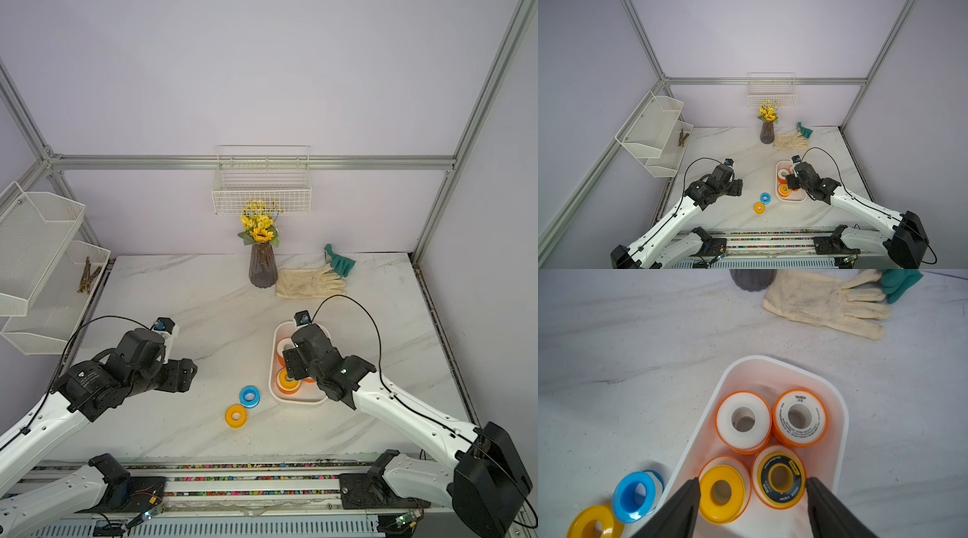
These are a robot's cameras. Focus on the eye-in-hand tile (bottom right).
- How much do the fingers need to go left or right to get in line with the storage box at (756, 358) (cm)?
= right 0.7
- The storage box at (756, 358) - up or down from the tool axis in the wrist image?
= up
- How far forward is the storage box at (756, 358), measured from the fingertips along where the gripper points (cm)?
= 14.8
